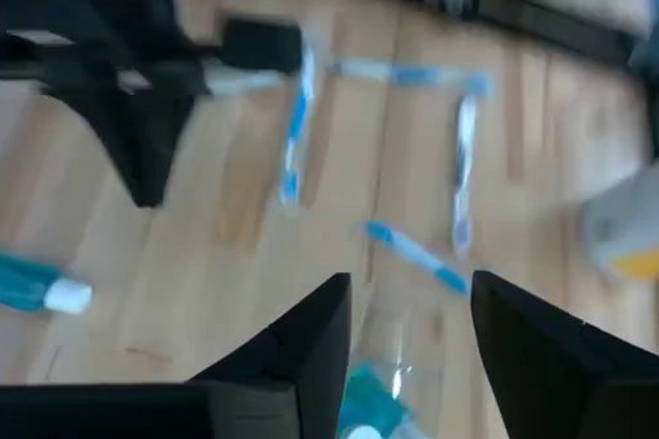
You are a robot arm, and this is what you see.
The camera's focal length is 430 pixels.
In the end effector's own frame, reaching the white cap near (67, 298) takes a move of 0.23 m to the left, 0.10 m down and 0.16 m forward.
